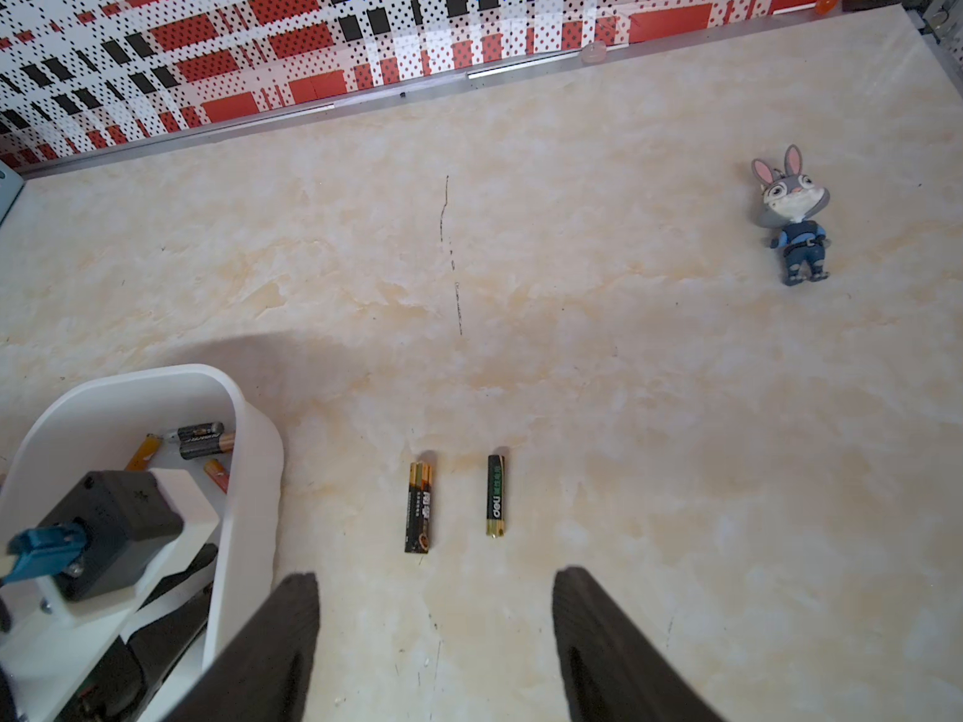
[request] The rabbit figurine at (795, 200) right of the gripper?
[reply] Yep
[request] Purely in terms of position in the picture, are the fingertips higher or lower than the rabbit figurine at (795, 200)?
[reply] Lower
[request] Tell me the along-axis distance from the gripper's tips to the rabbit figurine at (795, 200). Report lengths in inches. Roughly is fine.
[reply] 8 inches
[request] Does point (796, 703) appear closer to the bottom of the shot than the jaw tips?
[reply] Yep
